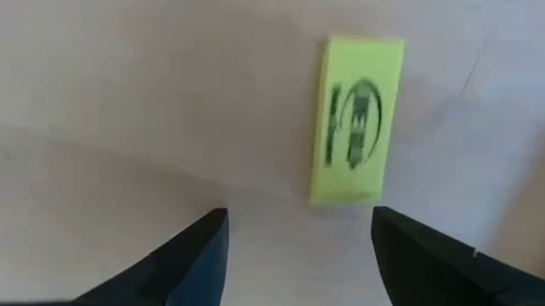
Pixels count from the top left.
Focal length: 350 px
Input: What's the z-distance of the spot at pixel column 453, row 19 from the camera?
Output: roughly 10.3cm
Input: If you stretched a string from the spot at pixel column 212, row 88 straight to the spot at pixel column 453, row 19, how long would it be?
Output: roughly 7.2cm
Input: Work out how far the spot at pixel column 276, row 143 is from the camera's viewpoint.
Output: roughly 10.7cm
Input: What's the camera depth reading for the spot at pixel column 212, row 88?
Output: roughly 9.9cm
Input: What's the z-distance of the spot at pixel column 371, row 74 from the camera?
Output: roughly 10.0cm
